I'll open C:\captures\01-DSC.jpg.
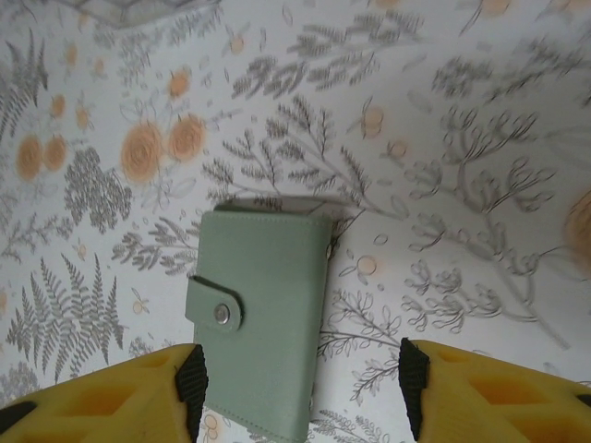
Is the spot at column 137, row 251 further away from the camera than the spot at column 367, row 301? Yes.
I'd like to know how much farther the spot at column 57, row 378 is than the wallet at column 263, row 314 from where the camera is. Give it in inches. 4.2 inches.
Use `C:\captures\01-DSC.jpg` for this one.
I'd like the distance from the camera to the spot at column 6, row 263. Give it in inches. 12.7 inches.
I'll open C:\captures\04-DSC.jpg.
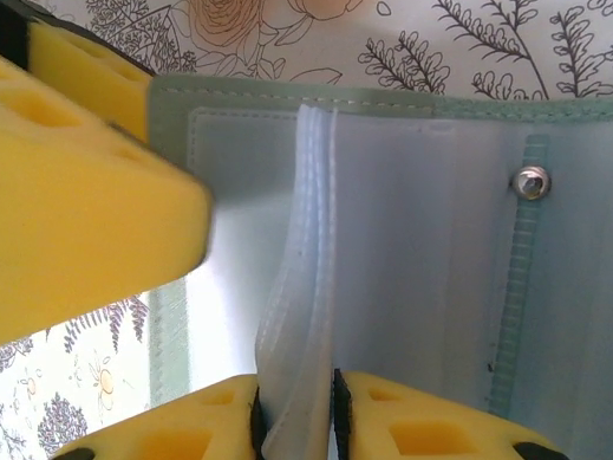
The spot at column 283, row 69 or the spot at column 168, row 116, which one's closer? The spot at column 168, row 116.
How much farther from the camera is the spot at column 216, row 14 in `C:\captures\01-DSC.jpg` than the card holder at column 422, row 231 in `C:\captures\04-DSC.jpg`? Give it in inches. 4.6 inches.
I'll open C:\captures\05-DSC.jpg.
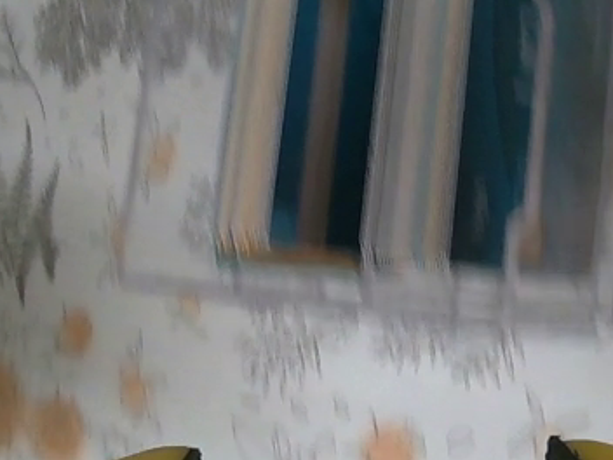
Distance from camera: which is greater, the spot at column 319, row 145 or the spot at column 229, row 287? The spot at column 229, row 287.
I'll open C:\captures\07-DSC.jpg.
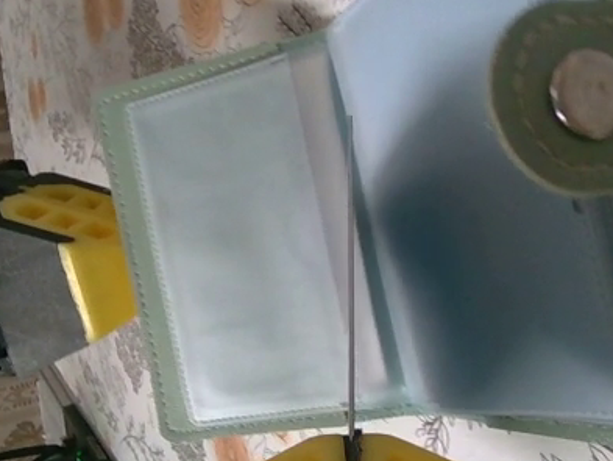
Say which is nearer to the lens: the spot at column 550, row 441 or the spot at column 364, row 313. The spot at column 550, row 441.
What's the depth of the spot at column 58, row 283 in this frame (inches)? 7.7 inches.
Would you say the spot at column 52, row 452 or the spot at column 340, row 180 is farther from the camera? The spot at column 52, row 452.
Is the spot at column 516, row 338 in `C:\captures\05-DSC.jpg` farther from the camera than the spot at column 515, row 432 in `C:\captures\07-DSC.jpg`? Yes.
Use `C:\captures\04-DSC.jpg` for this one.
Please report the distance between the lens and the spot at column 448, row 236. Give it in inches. 4.0 inches.
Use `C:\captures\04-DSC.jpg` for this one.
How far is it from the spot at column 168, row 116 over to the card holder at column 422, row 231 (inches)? 2.3 inches.
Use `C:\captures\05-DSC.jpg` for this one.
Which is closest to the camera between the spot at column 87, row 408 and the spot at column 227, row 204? The spot at column 227, row 204.
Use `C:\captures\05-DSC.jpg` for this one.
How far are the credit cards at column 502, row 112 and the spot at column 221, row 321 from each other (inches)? 5.2 inches.
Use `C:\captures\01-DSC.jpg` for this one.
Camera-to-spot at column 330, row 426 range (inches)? 6.8 inches.
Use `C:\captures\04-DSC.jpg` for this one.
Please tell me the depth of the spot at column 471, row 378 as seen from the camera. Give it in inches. 4.0 inches.
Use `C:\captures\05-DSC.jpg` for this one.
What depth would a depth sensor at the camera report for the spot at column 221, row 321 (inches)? 9.6 inches.
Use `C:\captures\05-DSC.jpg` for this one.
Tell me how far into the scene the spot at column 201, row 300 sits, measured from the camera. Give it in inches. 9.8 inches.
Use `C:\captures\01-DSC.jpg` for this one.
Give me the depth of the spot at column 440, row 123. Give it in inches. 6.2 inches.
